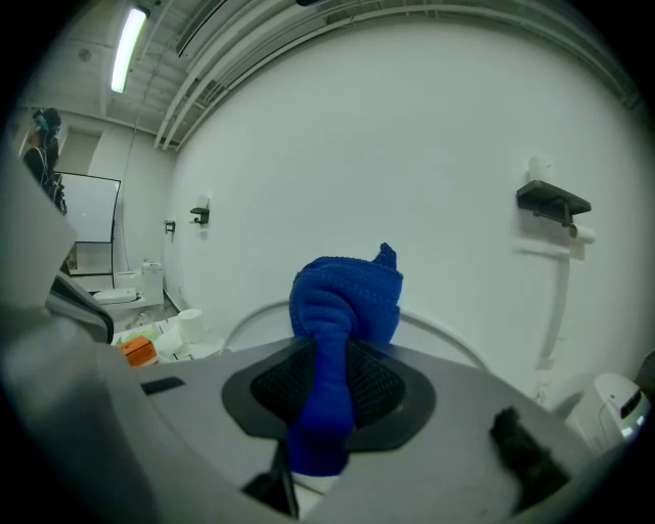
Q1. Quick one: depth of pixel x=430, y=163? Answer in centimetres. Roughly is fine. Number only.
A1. 37

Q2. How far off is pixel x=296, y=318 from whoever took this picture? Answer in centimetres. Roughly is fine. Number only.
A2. 10

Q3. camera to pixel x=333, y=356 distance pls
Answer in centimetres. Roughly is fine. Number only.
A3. 9

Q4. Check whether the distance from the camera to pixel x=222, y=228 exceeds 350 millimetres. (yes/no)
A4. yes

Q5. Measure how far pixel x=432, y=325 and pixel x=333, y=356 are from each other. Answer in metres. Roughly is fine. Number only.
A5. 0.43

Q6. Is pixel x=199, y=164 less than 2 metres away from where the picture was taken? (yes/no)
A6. yes

